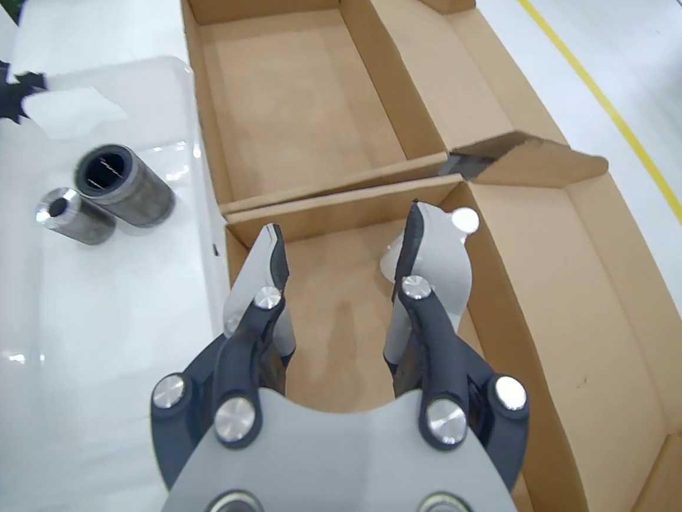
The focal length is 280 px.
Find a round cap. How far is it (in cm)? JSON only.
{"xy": [465, 221], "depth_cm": 16.0}
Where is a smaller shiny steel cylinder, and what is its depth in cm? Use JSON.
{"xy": [74, 216], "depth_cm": 22.5}
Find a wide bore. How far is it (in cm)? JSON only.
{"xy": [124, 185], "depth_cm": 21.7}
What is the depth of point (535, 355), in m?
0.216
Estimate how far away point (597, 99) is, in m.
1.401
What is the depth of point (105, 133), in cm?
27.2
